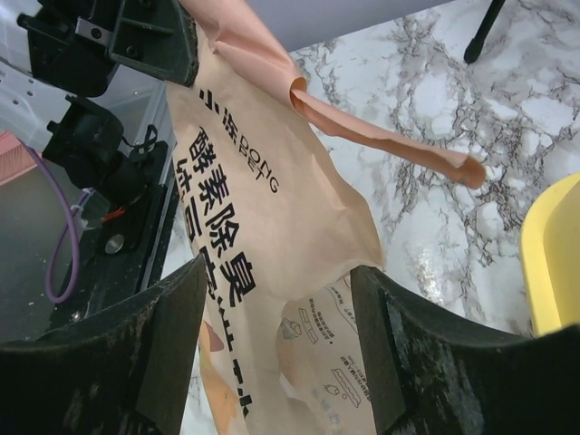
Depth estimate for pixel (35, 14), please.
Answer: about 11.4 in
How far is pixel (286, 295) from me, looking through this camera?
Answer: about 6.0 in
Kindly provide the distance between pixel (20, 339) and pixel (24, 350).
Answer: about 20.8 in
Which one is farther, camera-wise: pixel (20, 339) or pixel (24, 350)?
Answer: pixel (20, 339)
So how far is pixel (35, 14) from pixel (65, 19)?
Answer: about 1.1 in
